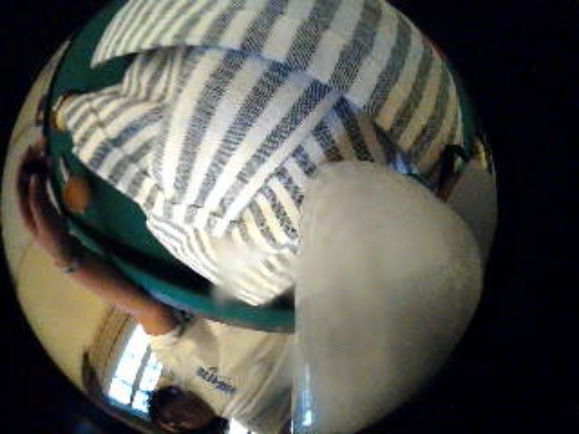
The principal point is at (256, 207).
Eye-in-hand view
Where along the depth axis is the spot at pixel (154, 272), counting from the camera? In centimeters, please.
Looks like 16.3 cm.

